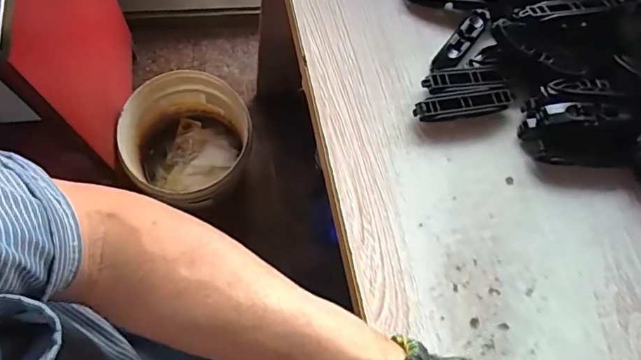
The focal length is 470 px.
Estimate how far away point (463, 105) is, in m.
0.376
